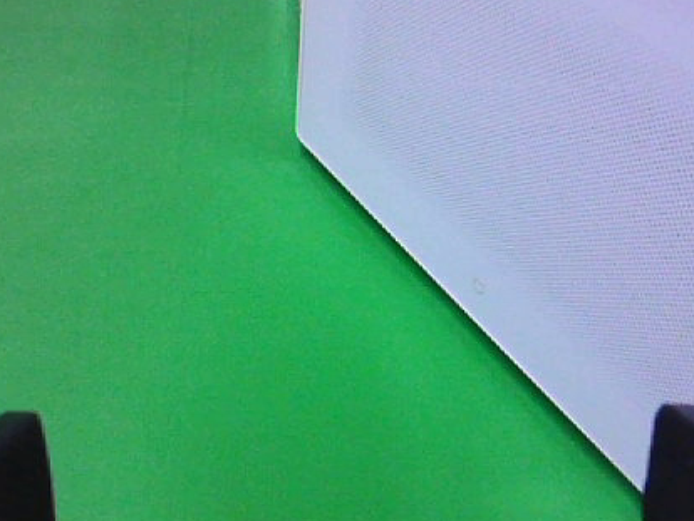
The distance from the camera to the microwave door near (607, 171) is three hundred twenty-four millimetres.
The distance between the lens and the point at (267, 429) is three hundred ninety-four millimetres.
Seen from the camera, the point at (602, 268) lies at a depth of three hundred forty-seven millimetres.
